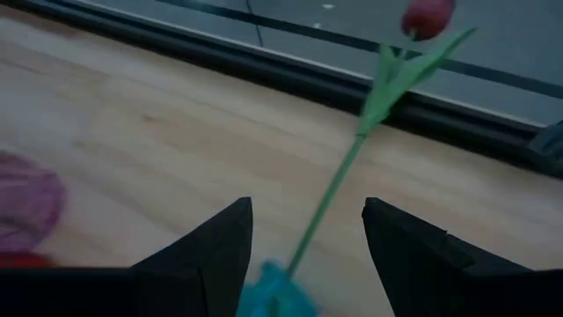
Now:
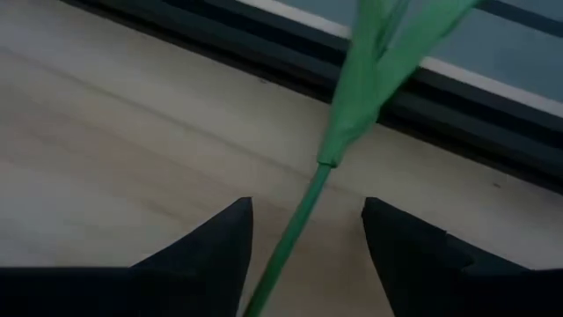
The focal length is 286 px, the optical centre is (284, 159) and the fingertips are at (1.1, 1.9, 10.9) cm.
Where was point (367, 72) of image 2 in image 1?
[382, 90]
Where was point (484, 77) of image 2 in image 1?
[457, 100]
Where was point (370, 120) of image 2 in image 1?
[385, 113]
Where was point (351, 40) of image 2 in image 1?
[374, 79]
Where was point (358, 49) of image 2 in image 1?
[375, 82]
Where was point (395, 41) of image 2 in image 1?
[397, 78]
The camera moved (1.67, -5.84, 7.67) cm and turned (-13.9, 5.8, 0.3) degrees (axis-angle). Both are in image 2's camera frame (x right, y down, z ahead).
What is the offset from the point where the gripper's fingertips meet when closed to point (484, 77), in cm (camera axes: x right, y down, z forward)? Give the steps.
In image 1: (457, 100)
Lens distortion: small
Corrected for the turn = (457, 100) rotated by (13.9, -5.8, -0.3) degrees = (431, 27)
Shift in x = 431 - 484 = -53 px
Pixels from centre = 431 - 284 = 147 px
Depth = (focal length * move right - pixels from centre * move ahead) / shift = (286 * 1.67 - 147 * 7.67) / (-53) = (477.62 - 1127.49) / (-53) = -649.87 / (-53) = 12.3 cm
Right of the camera = (x - centre x) * depth / focal length = (484 - 284) * 12.3 / 286 = 8.6 cm
Down from the camera = (y - centre y) * depth / focal length = (77 - 159) * 12.3 / 286 = -3.5 cm
From the fingertips = (right, down, depth) - fingertips = (8.6, -3.5, 12.3) - (1.1, 1.9, 10.9) = (7.5, -5.4, 1.4) cm
Between the fingers? no
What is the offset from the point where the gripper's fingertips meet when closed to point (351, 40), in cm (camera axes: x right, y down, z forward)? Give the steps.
In image 1: (374, 79)
Lens distortion: small
Corrected for the turn = (374, 79) rotated by (13.9, -5.8, -0.3) degrees = (350, 0)
Shift in y = 0 - 40 = -40 px
Pixels from centre = 0 - 159 = -159 px
Depth = (focal length * move down - pixels from centre * move ahead) / shift = (286 * (-5.84) - (-159) * 7.67) / (-40) = (-1670.24 - (-1219.53)) / (-40) = -450.71 / (-40) = 11.3 cm
Right of the camera = (x - centre x) * depth / focal length = (351 - 284) * 11.3 / 286 = 2.6 cm
Down from the camera = (y - centre y) * depth / focal length = (40 - 159) * 11.3 / 286 = -4.7 cm
From the fingertips = (right, down, depth) - fingertips = (2.6, -4.7, 11.3) - (1.1, 1.9, 10.9) = (1.5, -6.6, 0.4) cm
Between the fingers? no
